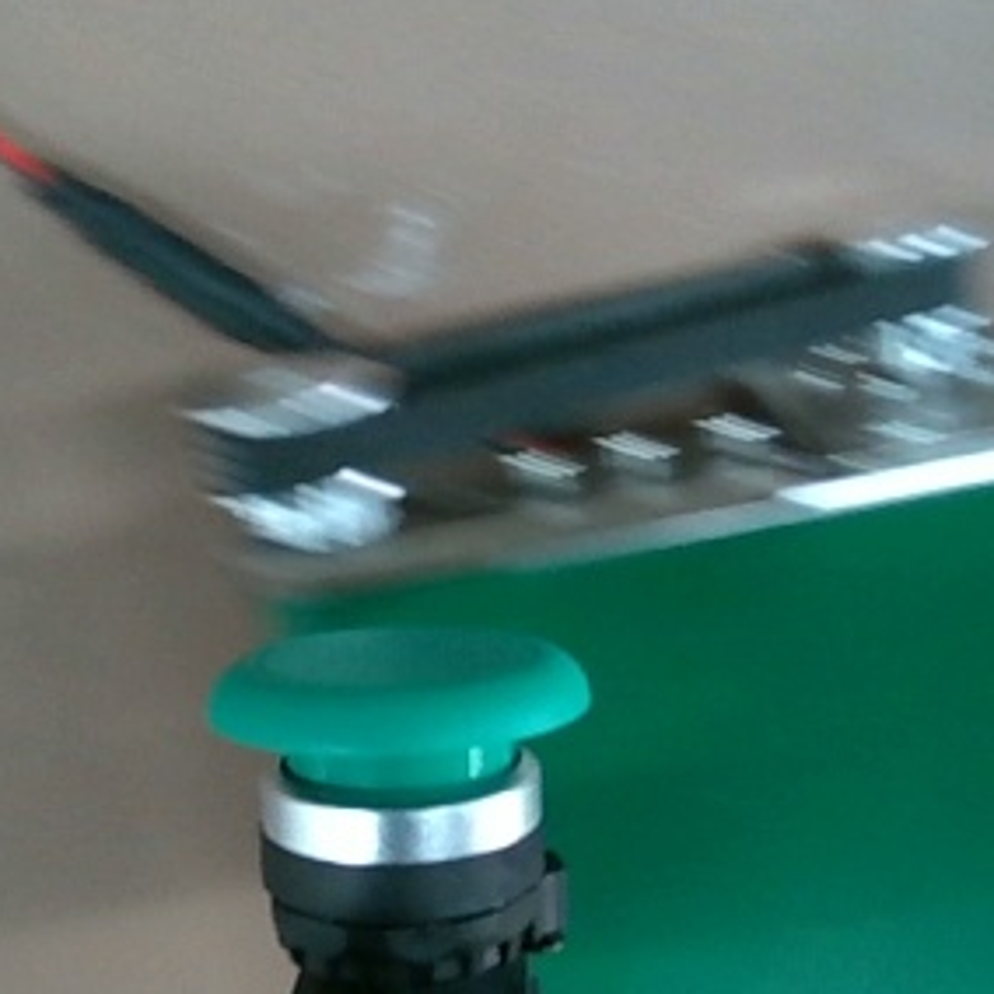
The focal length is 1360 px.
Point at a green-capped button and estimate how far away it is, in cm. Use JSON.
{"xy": [393, 694], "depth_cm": 12.9}
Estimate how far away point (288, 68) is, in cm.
22.8
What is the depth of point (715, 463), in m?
0.198
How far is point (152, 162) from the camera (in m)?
0.232
